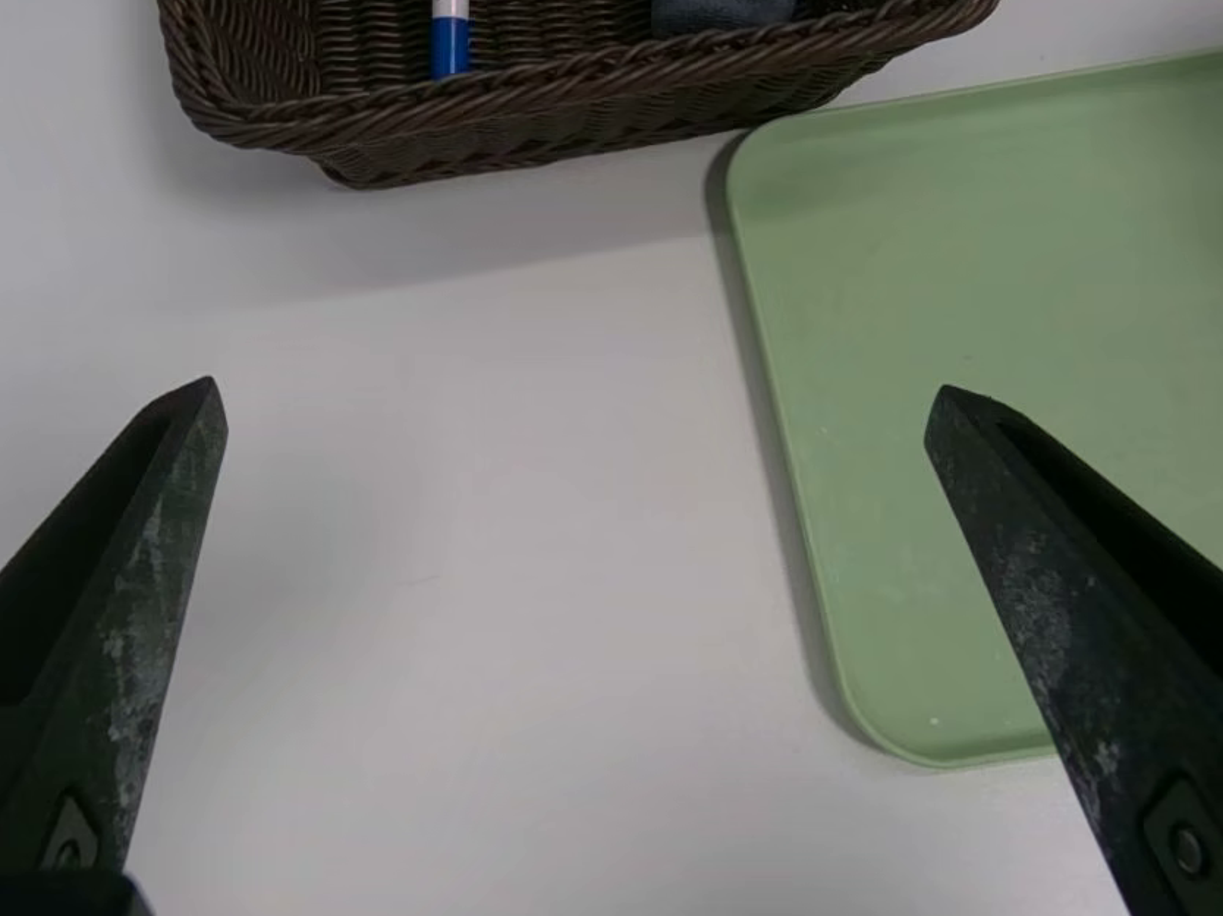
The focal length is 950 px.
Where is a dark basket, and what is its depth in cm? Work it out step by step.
Location: (525, 101)
Edge pixels: (166, 49), (911, 49)
Apparent span = 911 − 166 = 745 px
Real span ≈ 26.1 cm
Depth = focal length × real span ÷ apparent span = 950 × 26.1 ÷ 745 = 33.3 cm
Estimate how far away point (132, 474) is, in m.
0.102
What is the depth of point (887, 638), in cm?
35.0
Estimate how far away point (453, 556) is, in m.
0.375
